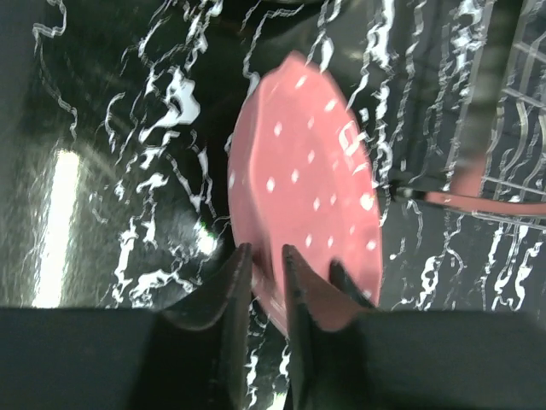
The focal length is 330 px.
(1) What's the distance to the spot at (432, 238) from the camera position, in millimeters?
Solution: Roughly 368 mm.
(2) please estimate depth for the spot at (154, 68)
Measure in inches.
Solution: Roughly 9.4 in.
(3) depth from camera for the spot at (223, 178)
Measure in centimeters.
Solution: Roughly 26.9 cm.
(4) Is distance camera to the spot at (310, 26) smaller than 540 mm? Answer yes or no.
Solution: Yes.
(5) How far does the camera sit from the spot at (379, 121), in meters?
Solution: Roughly 0.316 m.
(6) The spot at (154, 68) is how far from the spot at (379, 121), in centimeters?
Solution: Roughly 20.3 cm.
